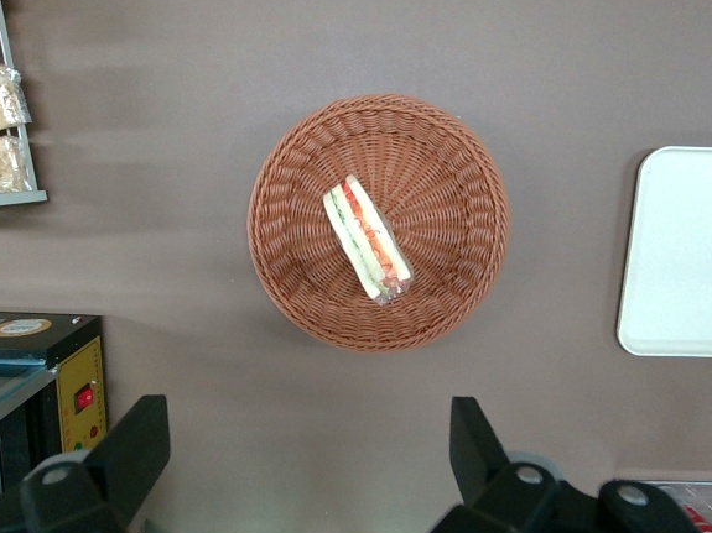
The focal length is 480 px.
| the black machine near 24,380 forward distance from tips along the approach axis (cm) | 29 |
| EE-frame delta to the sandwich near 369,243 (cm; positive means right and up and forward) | +4, +0, +34 |
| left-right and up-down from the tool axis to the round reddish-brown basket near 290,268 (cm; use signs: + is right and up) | -6, -4 |
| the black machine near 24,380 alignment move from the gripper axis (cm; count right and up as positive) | -31, -13 |
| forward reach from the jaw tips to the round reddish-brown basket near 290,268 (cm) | 42 |
